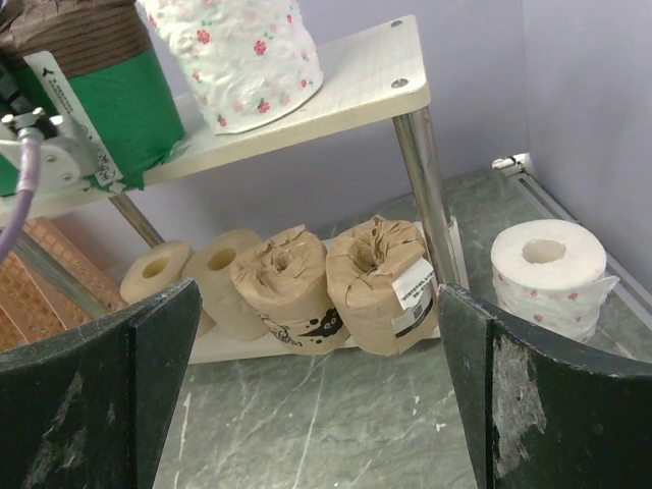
How far would I have to move to get from the shelf @ [356, 82] to the surface at [302, 118] in a straight line in cm?
That's roughly 5.8 centimetres.
What distance is the shelf @ [356, 82] from the camera at in cm?
It's 32.5 centimetres away.
how about the surface at [573, 276], is it farther than 50 centimetres from the camera
no
How far away from the viewer does the surface at [176, 280] sit in cm?
Approximately 53.3 centimetres.
Q: distance between the surface at [116, 383] and the surface at [573, 276] in cm?
42.1 centimetres
how far away is the surface at [297, 122] from the surface at [176, 280]
(Unit: cm)
About 32.5 centimetres, straight-line.
Can you tell me whether the surface at [116, 383] or the surface at [593, 52] is closer to the camera?
The surface at [116, 383] is closer to the camera.
Tell me the distance from the viewpoint to the surface at [471, 18]. (Unit: cm)
Close to 59.9 centimetres.
